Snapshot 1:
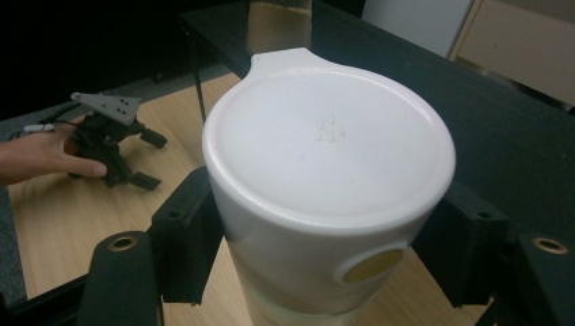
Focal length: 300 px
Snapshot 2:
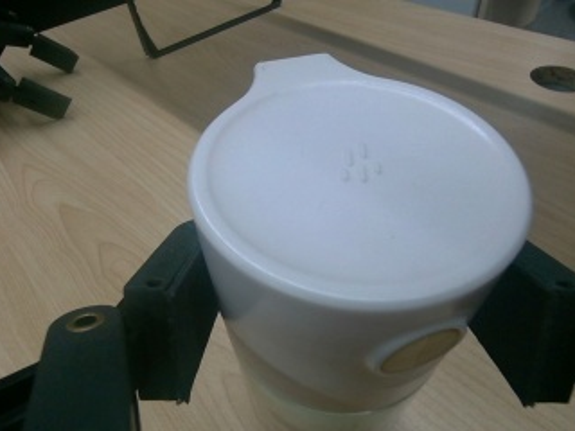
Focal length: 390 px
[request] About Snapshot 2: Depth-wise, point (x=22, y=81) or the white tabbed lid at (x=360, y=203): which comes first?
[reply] white tabbed lid at (x=360, y=203)
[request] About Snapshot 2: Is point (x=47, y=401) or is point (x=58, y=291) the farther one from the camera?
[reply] point (x=58, y=291)
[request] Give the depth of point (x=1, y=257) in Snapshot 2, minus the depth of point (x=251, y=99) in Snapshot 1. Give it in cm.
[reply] 16.6
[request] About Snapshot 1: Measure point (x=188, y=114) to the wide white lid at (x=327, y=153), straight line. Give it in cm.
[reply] 54.0
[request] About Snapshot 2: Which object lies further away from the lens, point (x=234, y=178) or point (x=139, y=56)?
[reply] point (x=139, y=56)
